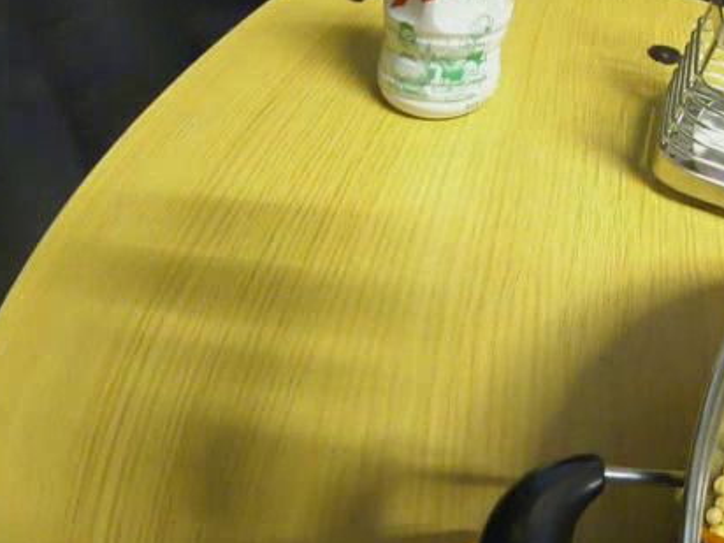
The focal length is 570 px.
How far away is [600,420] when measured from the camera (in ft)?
0.566

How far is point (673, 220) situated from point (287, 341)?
0.603 feet

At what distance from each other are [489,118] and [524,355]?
0.155m

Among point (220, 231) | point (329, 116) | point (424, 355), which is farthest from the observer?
point (329, 116)

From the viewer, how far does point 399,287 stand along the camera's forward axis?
8.37 inches

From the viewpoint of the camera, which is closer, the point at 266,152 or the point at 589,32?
the point at 266,152

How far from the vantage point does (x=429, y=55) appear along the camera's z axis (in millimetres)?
248

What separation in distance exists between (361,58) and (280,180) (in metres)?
0.122

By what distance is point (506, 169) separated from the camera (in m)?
0.256

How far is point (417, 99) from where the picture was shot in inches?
10.60

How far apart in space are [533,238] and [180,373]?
6.03 inches

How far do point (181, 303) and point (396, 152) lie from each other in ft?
0.413

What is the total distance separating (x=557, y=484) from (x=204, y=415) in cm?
12.3

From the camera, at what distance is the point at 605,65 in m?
0.324

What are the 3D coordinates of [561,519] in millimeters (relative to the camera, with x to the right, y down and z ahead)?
(35, 56, 96)

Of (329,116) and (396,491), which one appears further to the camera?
(329,116)

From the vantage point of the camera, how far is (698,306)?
0.660 feet

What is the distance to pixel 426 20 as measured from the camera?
0.233 meters

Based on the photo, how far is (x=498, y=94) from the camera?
298 millimetres

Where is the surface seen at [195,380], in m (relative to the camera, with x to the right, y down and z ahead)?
(-0.061, 0.040, 0.190)

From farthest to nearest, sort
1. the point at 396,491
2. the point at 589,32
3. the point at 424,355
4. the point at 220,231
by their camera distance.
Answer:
the point at 589,32, the point at 220,231, the point at 424,355, the point at 396,491

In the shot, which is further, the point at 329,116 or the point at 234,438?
the point at 329,116

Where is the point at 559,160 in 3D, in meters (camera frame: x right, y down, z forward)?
(0.094, -0.063, 0.260)
